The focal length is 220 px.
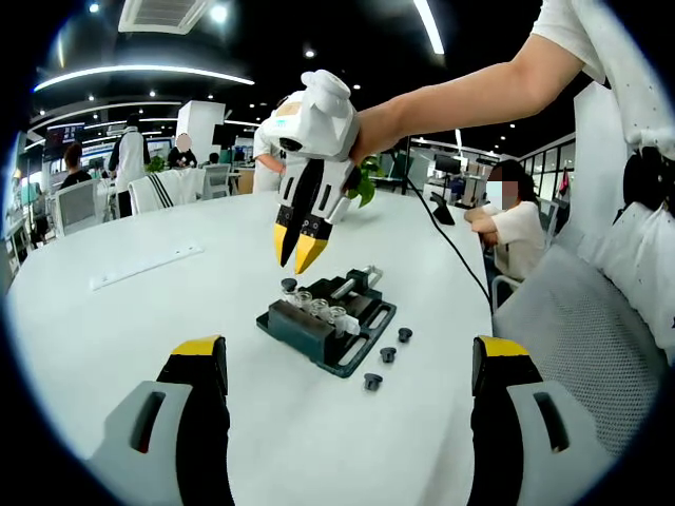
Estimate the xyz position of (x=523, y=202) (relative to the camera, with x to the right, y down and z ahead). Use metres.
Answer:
(0.821, -0.197, 0.784)

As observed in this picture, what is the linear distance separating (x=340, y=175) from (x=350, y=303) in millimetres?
166

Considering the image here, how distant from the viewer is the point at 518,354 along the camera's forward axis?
0.07 meters

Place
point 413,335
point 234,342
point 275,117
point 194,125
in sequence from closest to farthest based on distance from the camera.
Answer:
1. point 275,117
2. point 234,342
3. point 413,335
4. point 194,125

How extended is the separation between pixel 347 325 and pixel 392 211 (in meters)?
0.91

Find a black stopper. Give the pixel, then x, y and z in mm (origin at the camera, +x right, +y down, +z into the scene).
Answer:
(287, 286), at (-66, 46, 244)

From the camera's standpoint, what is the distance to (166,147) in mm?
3908

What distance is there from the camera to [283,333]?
0.753 ft

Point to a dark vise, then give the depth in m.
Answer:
[353, 339], 0.253 m

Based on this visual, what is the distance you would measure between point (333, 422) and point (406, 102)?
324mm

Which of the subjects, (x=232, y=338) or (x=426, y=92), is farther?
(x=232, y=338)

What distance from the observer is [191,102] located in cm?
374.8

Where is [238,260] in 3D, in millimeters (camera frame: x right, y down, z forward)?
(-218, 31, 418)

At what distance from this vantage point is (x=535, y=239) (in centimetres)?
77.0

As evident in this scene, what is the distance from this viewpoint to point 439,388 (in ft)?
0.62

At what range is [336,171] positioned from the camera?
0.21 meters

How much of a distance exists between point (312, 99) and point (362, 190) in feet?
1.85

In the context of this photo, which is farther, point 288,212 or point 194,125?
point 194,125

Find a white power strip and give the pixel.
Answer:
(142, 267)

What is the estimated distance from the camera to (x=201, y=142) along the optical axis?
4.41 metres
